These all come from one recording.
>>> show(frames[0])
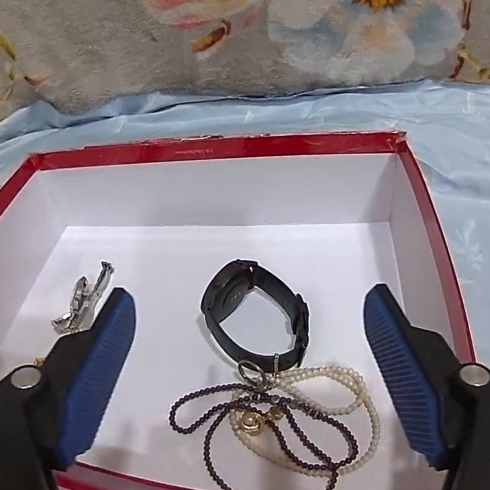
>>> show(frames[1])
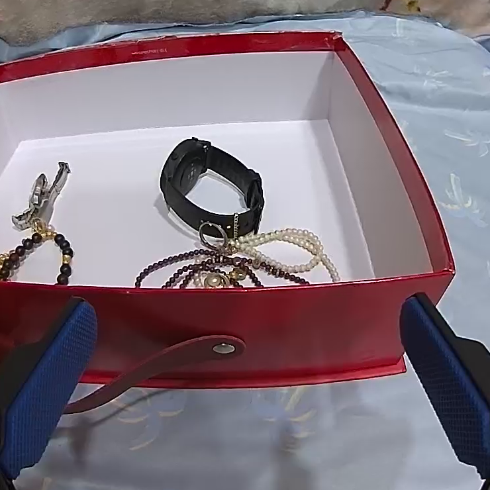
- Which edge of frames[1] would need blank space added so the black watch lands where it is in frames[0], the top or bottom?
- top
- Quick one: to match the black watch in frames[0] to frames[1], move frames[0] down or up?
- up
